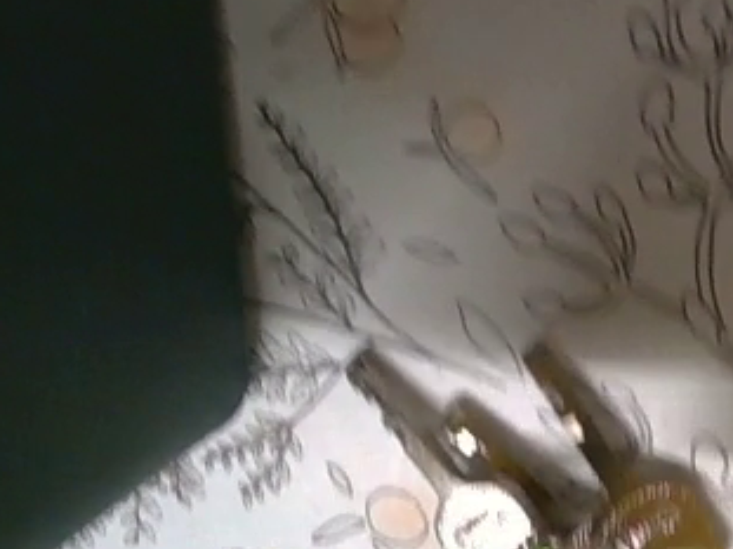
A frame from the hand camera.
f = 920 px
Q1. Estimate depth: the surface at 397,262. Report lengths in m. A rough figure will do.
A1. 0.12 m

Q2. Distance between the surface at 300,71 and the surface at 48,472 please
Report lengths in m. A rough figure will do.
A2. 0.05 m

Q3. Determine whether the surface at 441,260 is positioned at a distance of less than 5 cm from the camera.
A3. no

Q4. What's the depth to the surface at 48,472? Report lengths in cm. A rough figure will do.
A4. 10 cm

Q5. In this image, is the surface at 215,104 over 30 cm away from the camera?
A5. no

